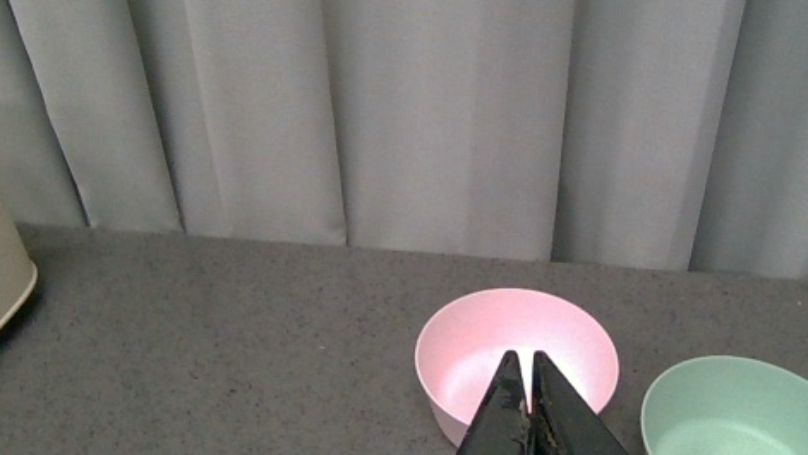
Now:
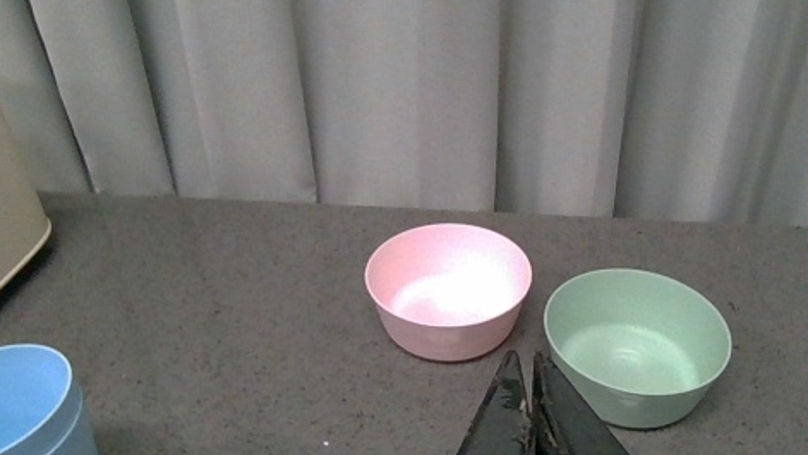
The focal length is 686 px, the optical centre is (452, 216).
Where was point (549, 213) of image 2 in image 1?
[616, 265]
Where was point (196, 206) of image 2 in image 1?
[207, 248]
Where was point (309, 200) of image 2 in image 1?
[337, 242]
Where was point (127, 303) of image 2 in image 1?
[125, 375]
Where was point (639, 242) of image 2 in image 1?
[725, 305]
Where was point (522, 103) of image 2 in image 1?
[591, 138]
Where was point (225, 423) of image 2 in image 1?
out of view
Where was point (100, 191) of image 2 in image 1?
[96, 225]
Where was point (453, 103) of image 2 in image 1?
[513, 139]
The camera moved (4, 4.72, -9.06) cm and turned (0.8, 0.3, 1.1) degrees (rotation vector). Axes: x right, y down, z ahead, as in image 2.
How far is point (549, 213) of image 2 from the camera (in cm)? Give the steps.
In image 1: (616, 265)
Lens distortion: small
Corrected for the turn = (616, 265) rotated by (-0.8, -0.3, -1.1) degrees = (613, 271)
Disparity in x = 613 - 549 = 64 px
Pixels from centre = 613 - 452 = 161 px
Depth = (focal length * move right - pixels from centre * move ahead) / disparity = (686 * 4 - 161 * (-9.06)) / 64 = (2744 - (-1458.66)) / 64 = 4202.66 / 64 = 65.7 cm
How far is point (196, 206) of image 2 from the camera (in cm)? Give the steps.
In image 1: (207, 248)
Lens distortion: small
Corrected for the turn = (207, 248) rotated by (-0.8, -0.3, -1.1) degrees = (203, 262)
Disparity in y = 262 - 206 = 56 px
Pixels from centre = 262 - 216 = 46 px
Depth = (focal length * move down - pixels from centre * move ahead) / disparity = (686 * 4.72 - 46 * (-9.06)) / 56 = (3237.92 - (-416.76)) / 56 = 3654.68 / 56 = 65.3 cm
